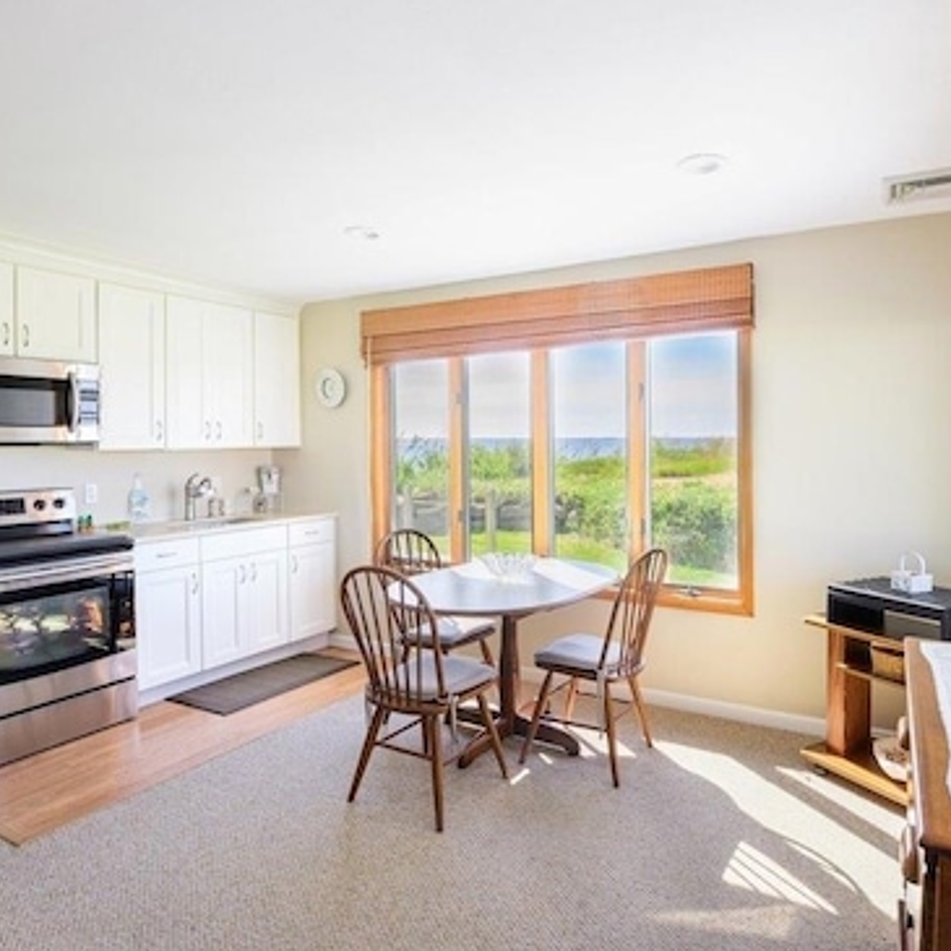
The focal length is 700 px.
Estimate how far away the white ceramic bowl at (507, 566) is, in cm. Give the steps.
Opposite edges: (478, 559), (535, 563)
Real size: about 27.7 cm
Size in pixels = sqrt((535 - 478)^2 + (563 - 559)^2) = 57 px
Distance = focal length * real size / size in pixels = 700 * 27.7 / 57 = 340.2 cm
